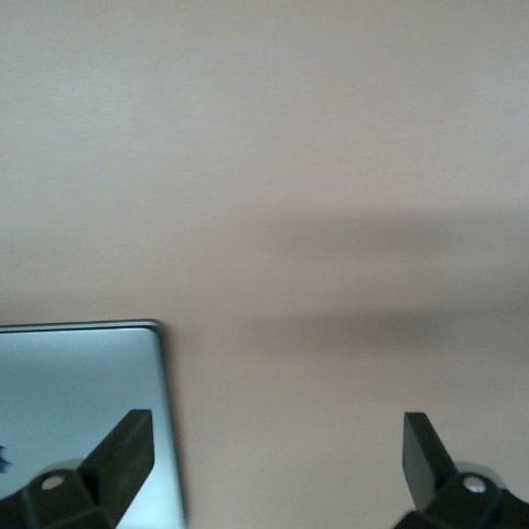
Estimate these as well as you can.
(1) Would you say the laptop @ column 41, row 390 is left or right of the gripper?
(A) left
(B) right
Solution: A
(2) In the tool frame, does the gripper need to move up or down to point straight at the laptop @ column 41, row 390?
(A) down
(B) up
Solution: A
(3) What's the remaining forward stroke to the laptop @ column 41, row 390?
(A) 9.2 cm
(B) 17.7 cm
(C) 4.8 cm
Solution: B
